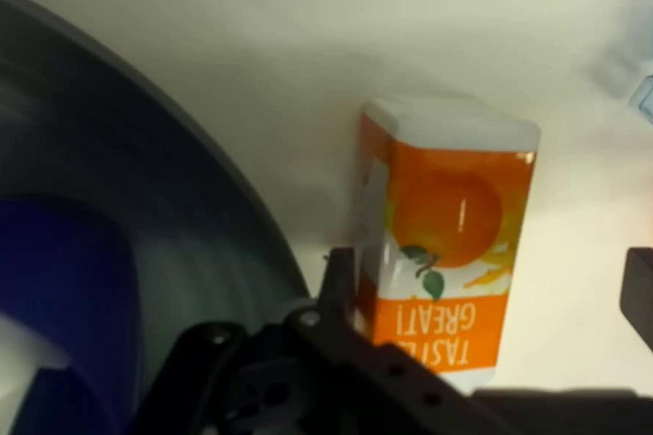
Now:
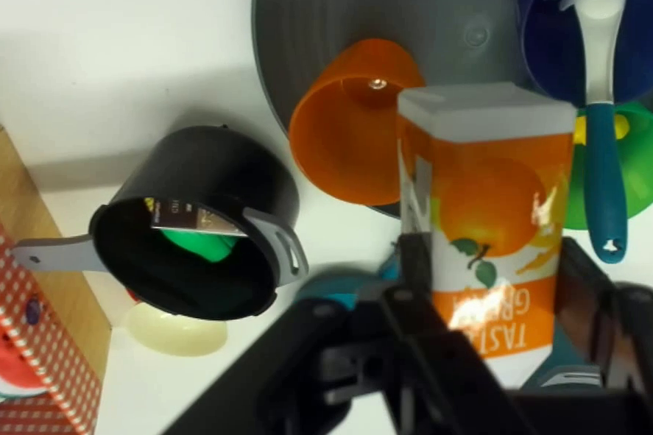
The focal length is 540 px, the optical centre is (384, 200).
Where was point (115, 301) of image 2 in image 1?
out of view
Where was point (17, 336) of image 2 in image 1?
out of view
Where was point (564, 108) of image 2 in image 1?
moved
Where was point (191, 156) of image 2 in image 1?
out of view
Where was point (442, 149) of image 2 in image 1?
moved
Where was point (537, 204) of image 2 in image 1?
moved
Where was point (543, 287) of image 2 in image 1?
moved
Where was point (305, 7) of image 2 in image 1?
out of view
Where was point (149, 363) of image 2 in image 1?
out of view
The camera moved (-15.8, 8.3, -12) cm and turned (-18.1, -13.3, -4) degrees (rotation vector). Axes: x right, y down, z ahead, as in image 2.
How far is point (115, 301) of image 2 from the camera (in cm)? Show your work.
In image 1: out of view, so can't triangulate
Depth by eye ≈ 48.9 cm
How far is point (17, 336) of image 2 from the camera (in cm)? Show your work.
In image 1: out of view, so can't triangulate
Depth by eye ≈ 36.0 cm
